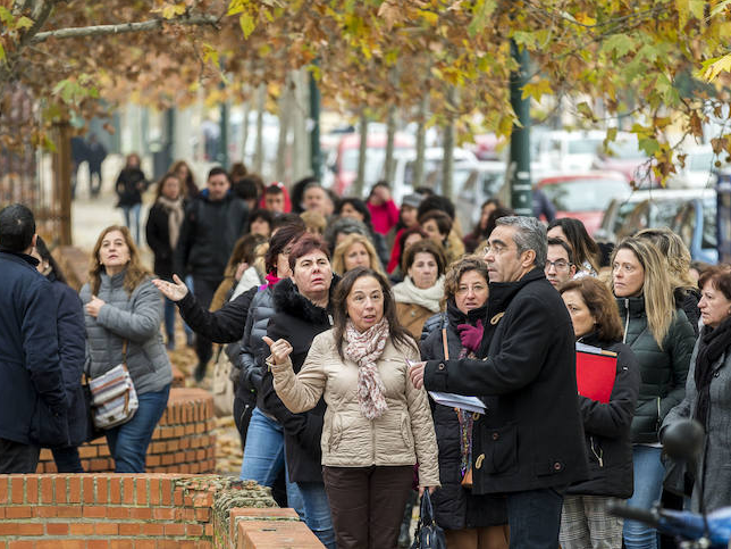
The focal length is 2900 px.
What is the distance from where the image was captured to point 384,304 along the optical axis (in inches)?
524

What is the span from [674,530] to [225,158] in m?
61.0

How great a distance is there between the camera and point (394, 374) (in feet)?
42.7

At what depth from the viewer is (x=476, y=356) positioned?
40.6 ft

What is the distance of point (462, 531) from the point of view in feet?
44.6

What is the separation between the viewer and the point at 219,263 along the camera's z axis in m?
28.0

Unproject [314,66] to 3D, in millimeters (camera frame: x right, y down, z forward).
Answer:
(-428, -1758, 24553)

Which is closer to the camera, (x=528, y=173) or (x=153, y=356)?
(x=153, y=356)

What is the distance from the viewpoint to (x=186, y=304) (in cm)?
1460

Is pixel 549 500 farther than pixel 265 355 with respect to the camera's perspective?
No

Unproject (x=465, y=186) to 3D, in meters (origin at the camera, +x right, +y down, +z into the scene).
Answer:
(1.82, -1.58, 52.45)

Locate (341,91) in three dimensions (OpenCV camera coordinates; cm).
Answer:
(-24, -178, 2830)

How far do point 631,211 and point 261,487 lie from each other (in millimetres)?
24631

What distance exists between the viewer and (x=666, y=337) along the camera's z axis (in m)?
14.0

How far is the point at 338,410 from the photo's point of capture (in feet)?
42.8

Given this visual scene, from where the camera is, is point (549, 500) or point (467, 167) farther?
point (467, 167)

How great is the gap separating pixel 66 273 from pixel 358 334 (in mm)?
19907

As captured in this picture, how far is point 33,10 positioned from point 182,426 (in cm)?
301

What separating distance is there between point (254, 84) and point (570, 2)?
15.5m

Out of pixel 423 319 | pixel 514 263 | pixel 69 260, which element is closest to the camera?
pixel 514 263

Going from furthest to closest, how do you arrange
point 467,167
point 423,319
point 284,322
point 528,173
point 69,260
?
point 467,167
point 69,260
point 528,173
point 423,319
point 284,322

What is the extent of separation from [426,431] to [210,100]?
4975 cm

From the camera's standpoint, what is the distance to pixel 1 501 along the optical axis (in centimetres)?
1357
